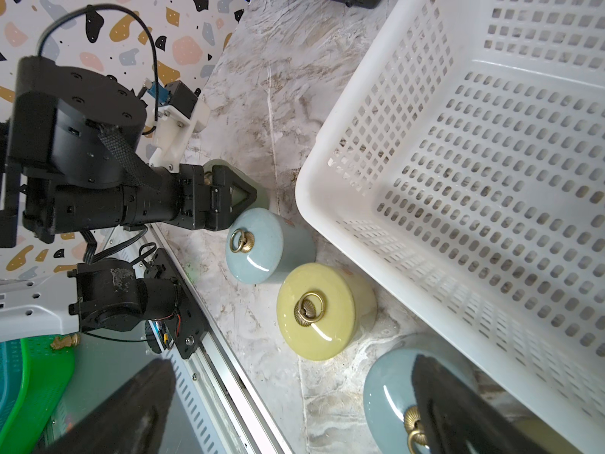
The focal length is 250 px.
Q1. How much lateral travel brings the tool tip in line with the white perforated basket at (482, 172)?
A1. right by 18.4 cm

Q2. Side of the yellow canister with respect to the end effector: left or right?
A2. right

Q3. Report the depth value at the white perforated basket.
A3. 25.1 cm

Q4. Along the gripper's own up/down axis, how far is the white perforated basket from the gripper's pointing line?
A4. up by 1.9 cm

Q5. Along the gripper's axis, how far is the yellow canister ahead of the jaws?
A5. 10.5 cm

